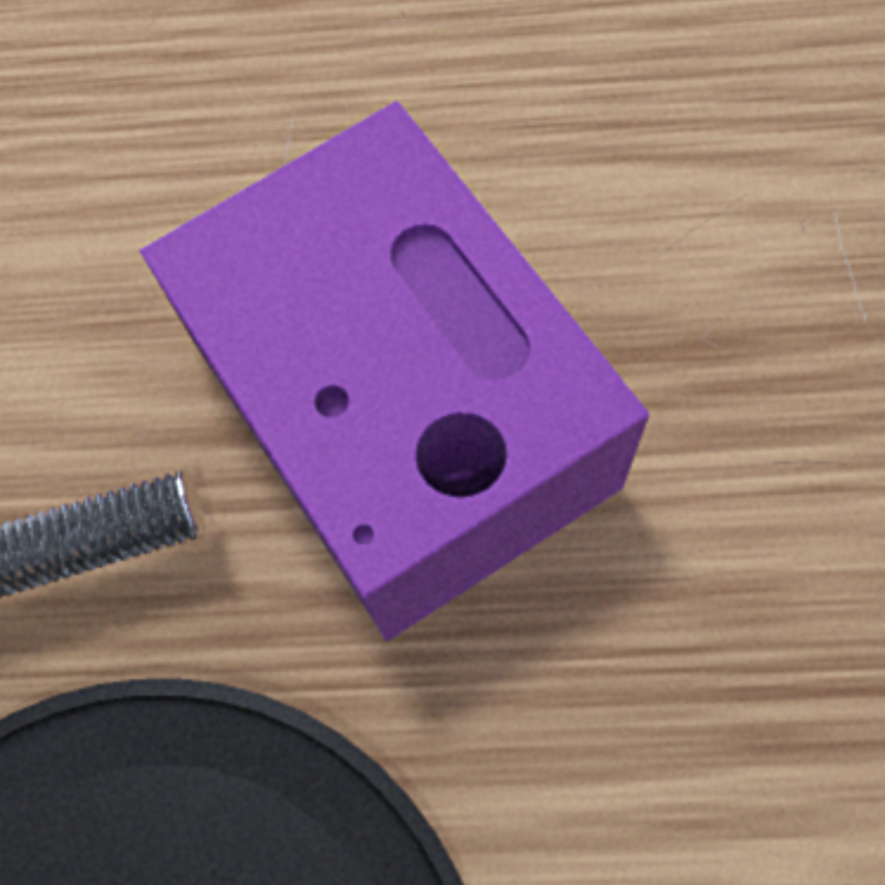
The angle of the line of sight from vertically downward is 23 degrees.
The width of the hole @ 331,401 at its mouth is 9 mm.
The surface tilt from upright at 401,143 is 90 degrees.
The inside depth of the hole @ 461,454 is 40 mm.
